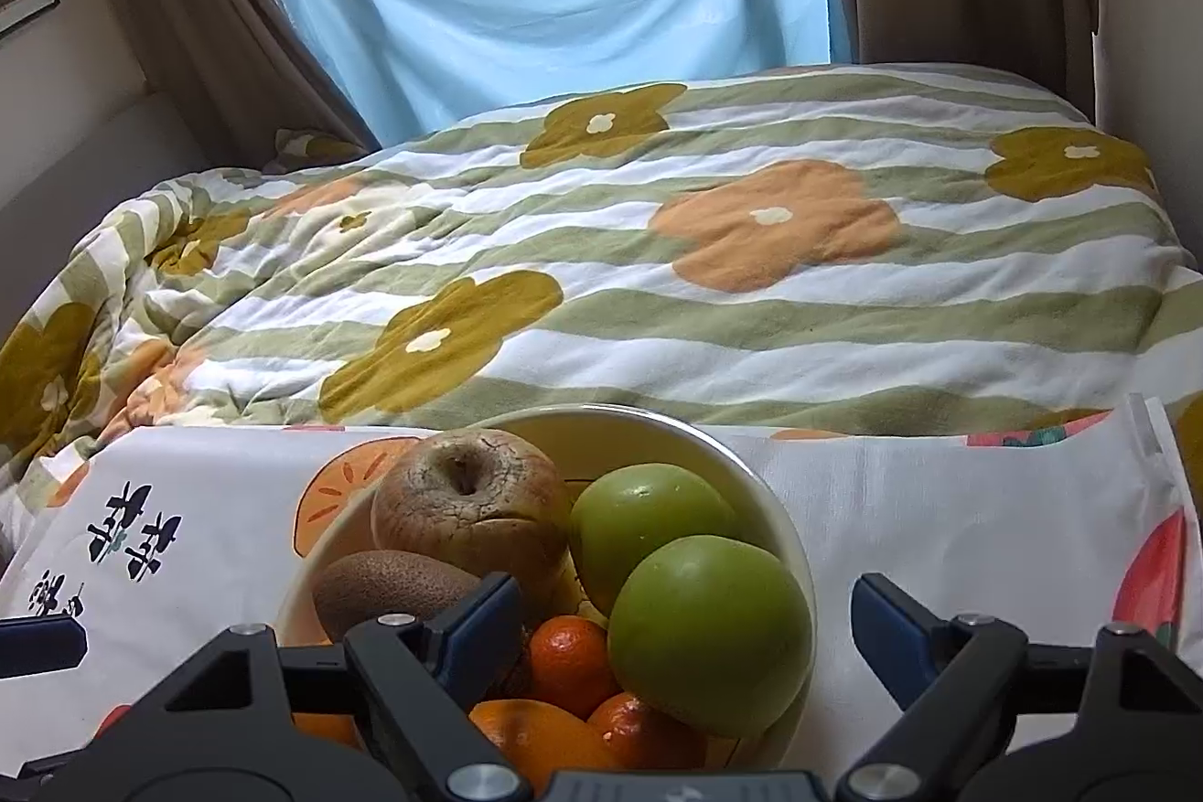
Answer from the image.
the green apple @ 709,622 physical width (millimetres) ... 52
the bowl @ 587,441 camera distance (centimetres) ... 27
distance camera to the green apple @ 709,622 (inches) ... 6
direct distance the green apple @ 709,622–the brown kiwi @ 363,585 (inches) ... 4
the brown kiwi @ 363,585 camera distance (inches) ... 6
